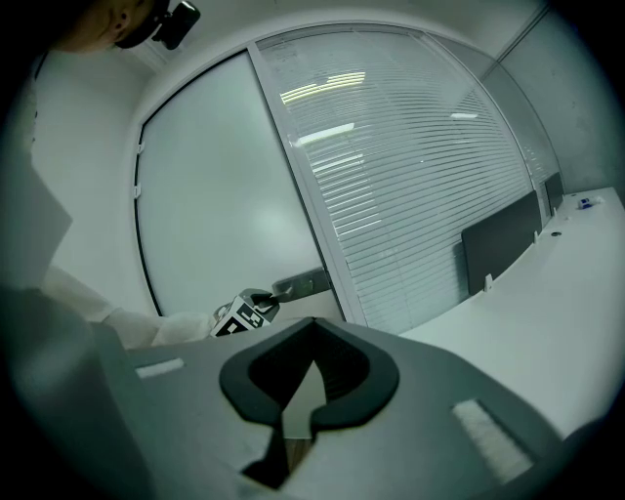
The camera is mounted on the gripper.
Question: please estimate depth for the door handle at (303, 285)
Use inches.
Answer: 16.0 inches

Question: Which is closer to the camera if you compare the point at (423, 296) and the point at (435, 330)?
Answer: The point at (435, 330)

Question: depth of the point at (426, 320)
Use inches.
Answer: 15.8 inches

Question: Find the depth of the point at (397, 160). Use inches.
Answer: 15.2 inches

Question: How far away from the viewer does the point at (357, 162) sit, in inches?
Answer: 15.7 inches

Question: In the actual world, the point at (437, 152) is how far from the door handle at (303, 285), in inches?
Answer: 25.0 inches

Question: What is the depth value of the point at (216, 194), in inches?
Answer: 17.5 inches

